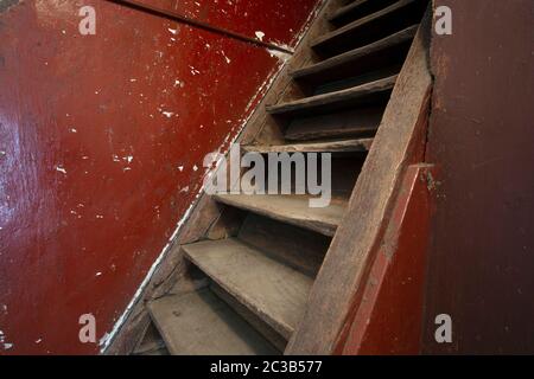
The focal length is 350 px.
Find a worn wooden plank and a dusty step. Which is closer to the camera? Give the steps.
Worn wooden plank: at (368, 209), depth ≈ 122.9 cm
Dusty step: at (291, 210), depth ≈ 168.0 cm
Comparison: 122.9 < 168.0
Closer: worn wooden plank
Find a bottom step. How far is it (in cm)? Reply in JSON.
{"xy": [205, 327], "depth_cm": 168.4}
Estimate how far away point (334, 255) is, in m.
1.230
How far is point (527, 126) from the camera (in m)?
1.329
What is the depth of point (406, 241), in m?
1.226
